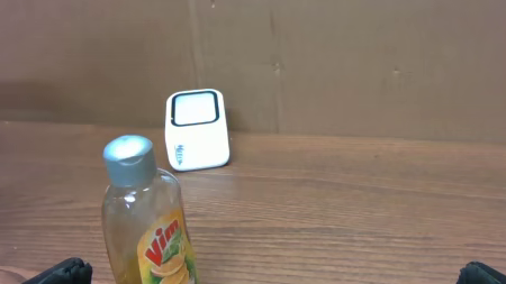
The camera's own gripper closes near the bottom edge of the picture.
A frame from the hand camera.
Q: How far to the side of the end effector does the yellow bottle lie?
1) 0.09 m to the right
2) 0.09 m to the left
A: 2)
Q: What's the distance to the yellow bottle from the camera position?
1) 0.46 m
2) 0.14 m
3) 0.25 m
4) 0.07 m
A: 3)
